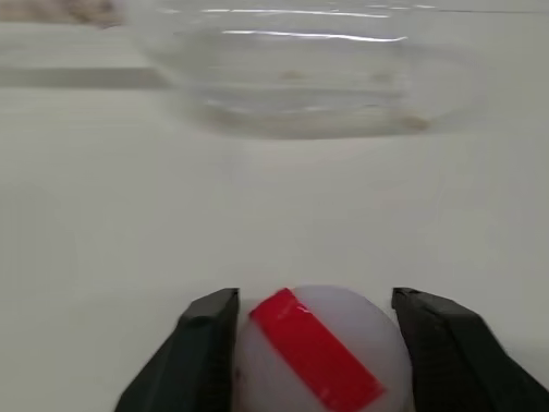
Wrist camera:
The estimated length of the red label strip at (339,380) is 2.8cm.
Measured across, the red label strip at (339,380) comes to 1.0cm.
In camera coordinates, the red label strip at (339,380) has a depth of 7.7cm.
